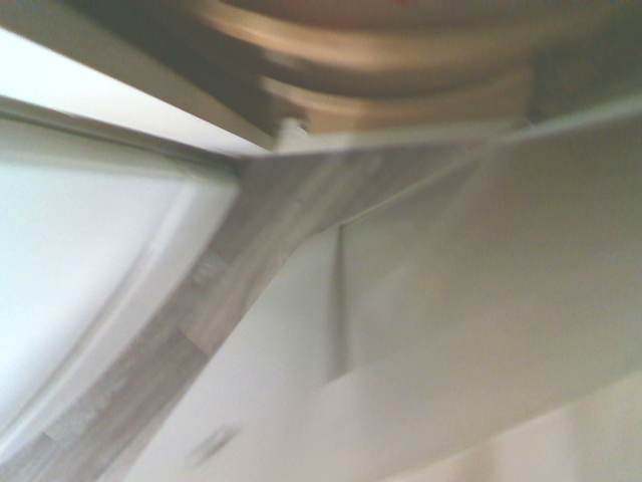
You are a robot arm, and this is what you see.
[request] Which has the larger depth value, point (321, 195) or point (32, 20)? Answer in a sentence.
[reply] For point (321, 195) versus point (32, 20), the deeper object is point (321, 195).
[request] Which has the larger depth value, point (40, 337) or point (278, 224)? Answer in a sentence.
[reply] For point (40, 337) versus point (278, 224), the deeper object is point (278, 224).
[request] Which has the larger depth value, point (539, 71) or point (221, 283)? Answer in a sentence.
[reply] For point (539, 71) versus point (221, 283), the deeper object is point (221, 283).
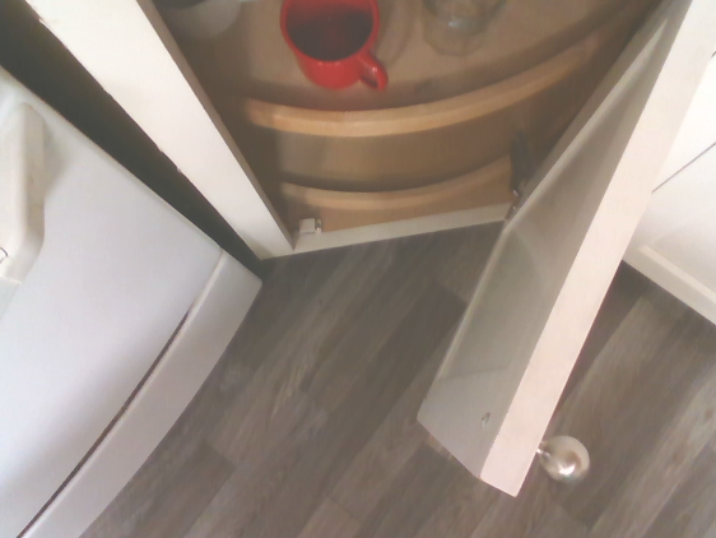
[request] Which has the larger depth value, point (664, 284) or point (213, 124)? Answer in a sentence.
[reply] For point (664, 284) versus point (213, 124), the deeper object is point (664, 284).
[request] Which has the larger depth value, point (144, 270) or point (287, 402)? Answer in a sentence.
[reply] For point (144, 270) versus point (287, 402), the deeper object is point (287, 402).
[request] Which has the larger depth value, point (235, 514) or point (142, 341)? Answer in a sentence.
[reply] For point (235, 514) versus point (142, 341), the deeper object is point (235, 514).
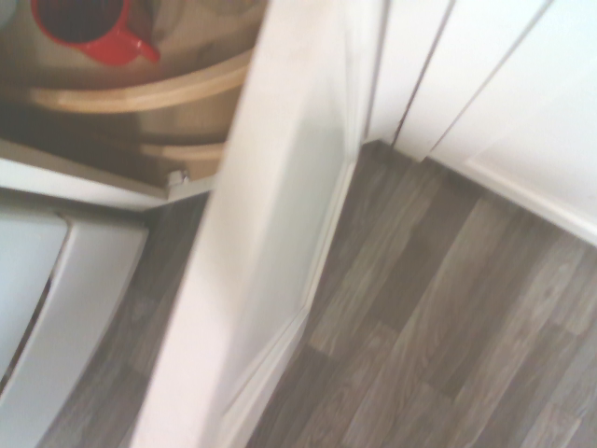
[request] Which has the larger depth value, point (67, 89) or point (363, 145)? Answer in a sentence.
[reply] For point (67, 89) versus point (363, 145), the deeper object is point (363, 145).
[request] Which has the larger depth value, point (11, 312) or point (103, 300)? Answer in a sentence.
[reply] For point (11, 312) versus point (103, 300), the deeper object is point (103, 300).
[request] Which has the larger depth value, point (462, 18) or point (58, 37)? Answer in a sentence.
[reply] For point (462, 18) versus point (58, 37), the deeper object is point (58, 37).
